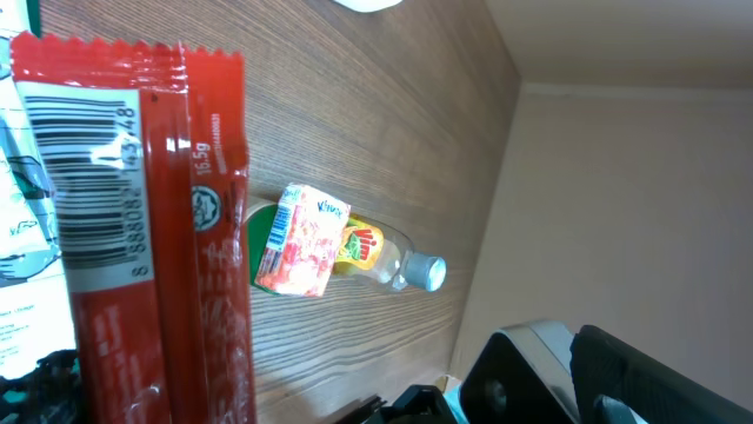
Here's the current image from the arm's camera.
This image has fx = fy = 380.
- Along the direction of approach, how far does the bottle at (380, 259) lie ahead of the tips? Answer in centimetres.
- 22.3 cm along the approach axis.
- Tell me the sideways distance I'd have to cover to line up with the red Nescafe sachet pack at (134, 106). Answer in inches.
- Roughly 1.6 in to the left.
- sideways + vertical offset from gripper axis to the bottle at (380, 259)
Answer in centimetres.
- It's 0.3 cm to the right and 11.9 cm down in the gripper's frame.
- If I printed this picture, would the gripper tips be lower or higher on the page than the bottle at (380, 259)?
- The gripper tips are lower in the picture.
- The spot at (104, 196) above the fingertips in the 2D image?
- Yes.
